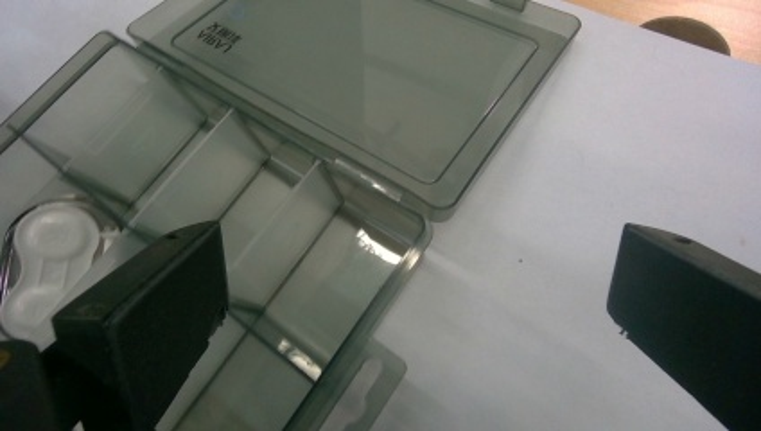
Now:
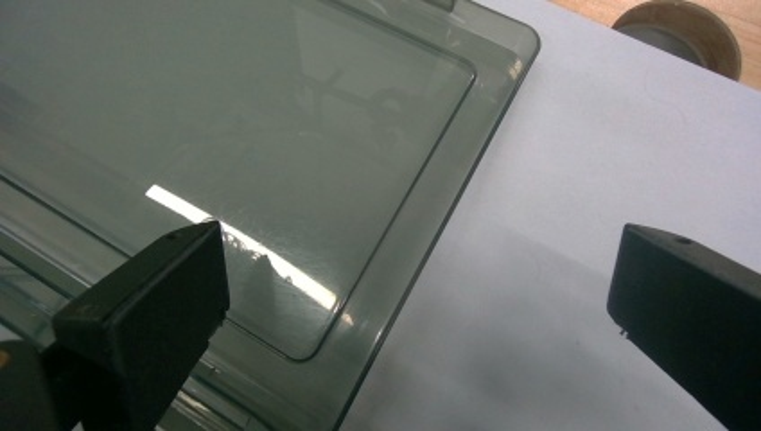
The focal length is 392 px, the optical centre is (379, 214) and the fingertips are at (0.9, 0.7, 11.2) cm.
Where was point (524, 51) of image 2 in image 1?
[569, 32]
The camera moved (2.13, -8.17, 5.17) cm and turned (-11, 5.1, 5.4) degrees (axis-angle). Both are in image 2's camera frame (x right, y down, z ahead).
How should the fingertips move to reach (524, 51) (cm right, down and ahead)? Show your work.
Same point in image 1: (569, 32)
Lens distortion: small
Without the rotation = (569, 32) rotated by (11, -5.1, -5.4) degrees = (525, -78)
Shift in y = -78 - 51 = -129 px
Pixels from centre = -78 - 214 = -292 px
Depth = (focal length · move down - pixels from centre · move ahead) / shift = (392 · (-8.17) - (-292) · 5.17) / (-129) = (-3202.64 - (-1509.64)) / (-129) = -1693 / (-129) = 13.1 cm
Right of the camera = (x - centre x) · depth / focal length = (524 - 379) · 13.1 / 392 = 4.8 cm
Down from the camera = (y - centre y) · depth / focal length = (51 - 214) · 13.1 / 392 = -5.4 cm
Offset = (right, down, depth) - fingertips = (4.8, -5.4, 13.1) - (0.9, 0.7, 11.2) = (3.9, -6.1, 1.9) cm
Would the fingertips close on that exact spot? no
